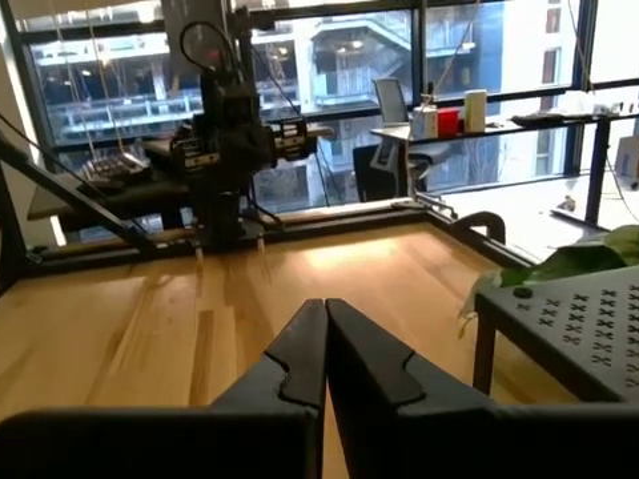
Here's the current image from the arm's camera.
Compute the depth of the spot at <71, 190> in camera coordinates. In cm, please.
67.0cm
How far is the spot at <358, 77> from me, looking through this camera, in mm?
3797mm
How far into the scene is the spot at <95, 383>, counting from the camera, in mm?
407mm
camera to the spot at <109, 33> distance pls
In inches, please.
125.3in
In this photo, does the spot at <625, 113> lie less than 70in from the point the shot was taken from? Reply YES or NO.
NO
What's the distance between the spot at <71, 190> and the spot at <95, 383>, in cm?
39.1cm
